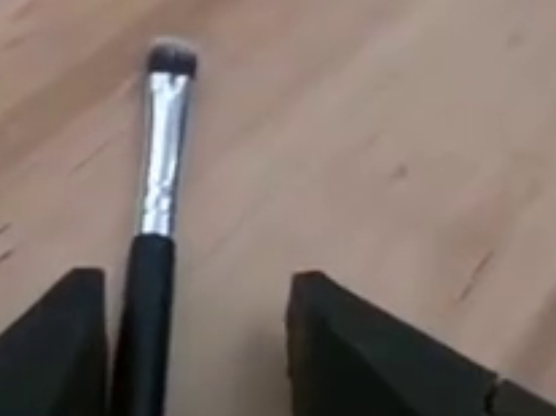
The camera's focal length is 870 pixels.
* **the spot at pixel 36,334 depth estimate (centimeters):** 8.4
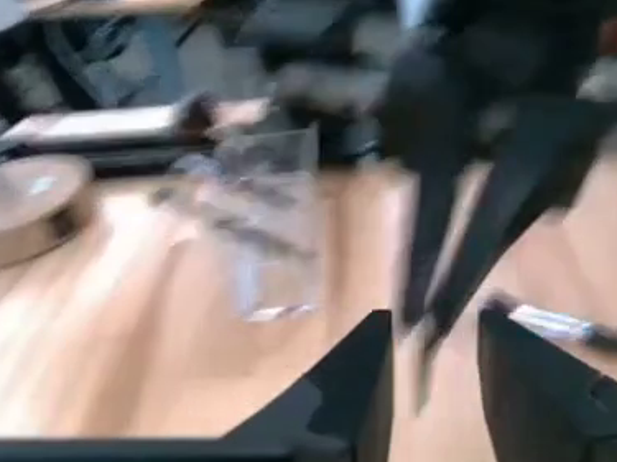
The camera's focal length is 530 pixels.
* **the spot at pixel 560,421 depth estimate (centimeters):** 6.2
